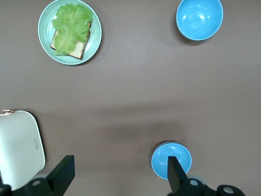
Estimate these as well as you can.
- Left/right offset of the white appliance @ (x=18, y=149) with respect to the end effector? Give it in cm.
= left: 31.3
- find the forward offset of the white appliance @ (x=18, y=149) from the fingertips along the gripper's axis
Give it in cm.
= 27.3
